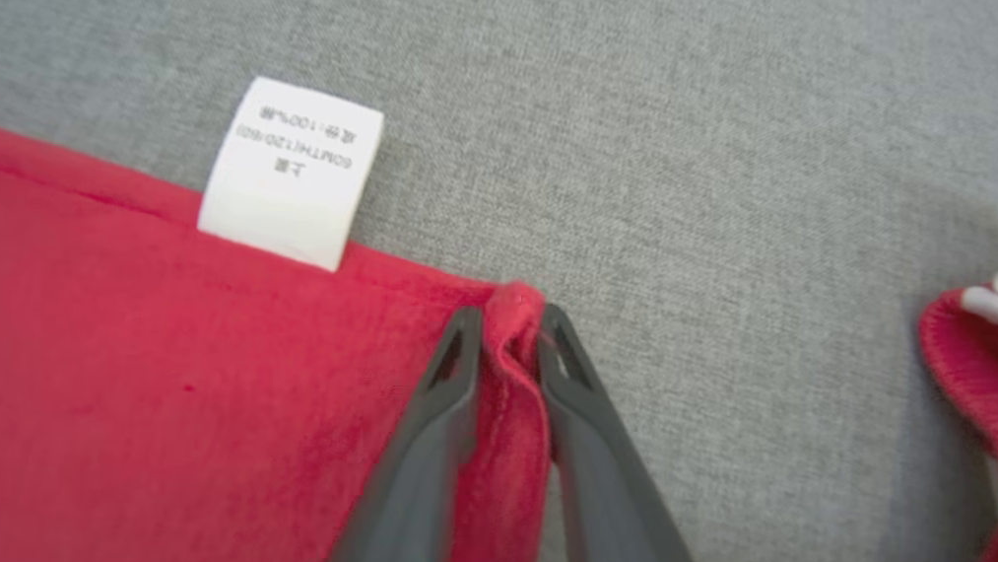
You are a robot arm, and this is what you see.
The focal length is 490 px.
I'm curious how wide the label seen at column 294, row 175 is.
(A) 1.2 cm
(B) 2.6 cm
(B)

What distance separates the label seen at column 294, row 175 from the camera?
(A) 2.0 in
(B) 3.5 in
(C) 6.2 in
(B)

